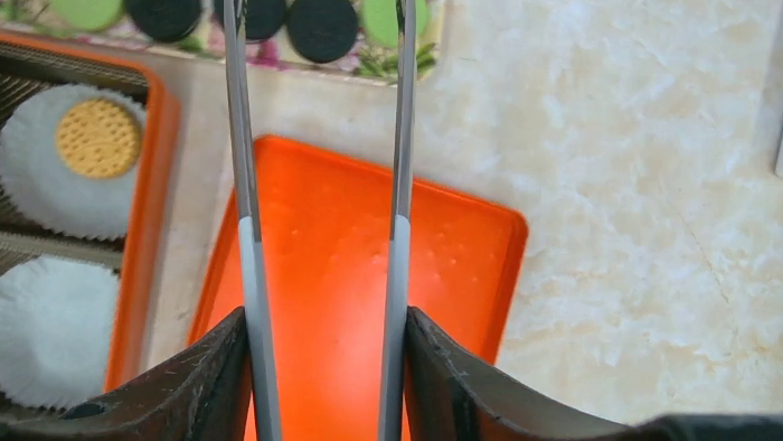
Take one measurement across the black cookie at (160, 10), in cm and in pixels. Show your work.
True span: about 4.7 cm
Edge pixels: (124, 10), (203, 10)
Span in the image = 203 - 124 = 79 px
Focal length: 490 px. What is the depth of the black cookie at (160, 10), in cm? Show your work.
Distance = focal length * true span / span in the image = 490 * 4.7 / 79 = 29.2 cm
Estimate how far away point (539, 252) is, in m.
0.353
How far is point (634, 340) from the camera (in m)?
0.368
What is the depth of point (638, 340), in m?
0.369
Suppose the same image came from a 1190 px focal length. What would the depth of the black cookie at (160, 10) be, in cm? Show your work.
Distance = focal length * true span / span in the image = 1190 * 4.7 / 79 = 70.8 cm
